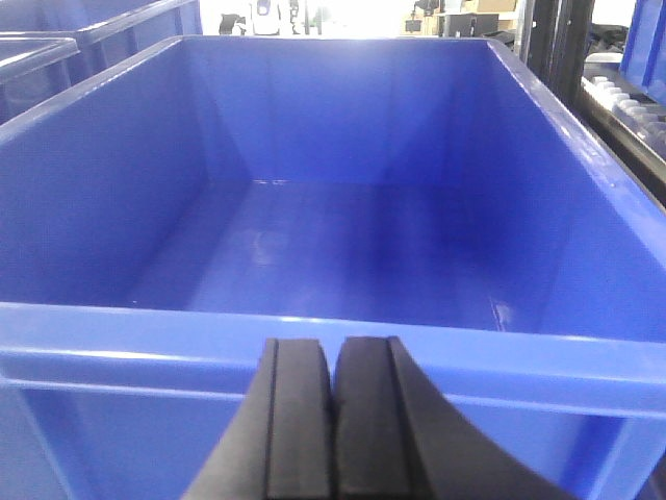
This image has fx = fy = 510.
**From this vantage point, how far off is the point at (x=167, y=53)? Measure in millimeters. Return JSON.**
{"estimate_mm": 518}

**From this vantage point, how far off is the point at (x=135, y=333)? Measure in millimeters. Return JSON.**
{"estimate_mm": 159}

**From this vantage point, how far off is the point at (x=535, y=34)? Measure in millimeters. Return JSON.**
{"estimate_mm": 834}

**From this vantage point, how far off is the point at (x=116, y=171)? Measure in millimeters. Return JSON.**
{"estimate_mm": 422}

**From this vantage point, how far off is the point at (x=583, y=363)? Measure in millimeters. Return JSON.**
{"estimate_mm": 152}

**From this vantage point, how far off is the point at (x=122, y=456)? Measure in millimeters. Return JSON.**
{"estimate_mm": 200}

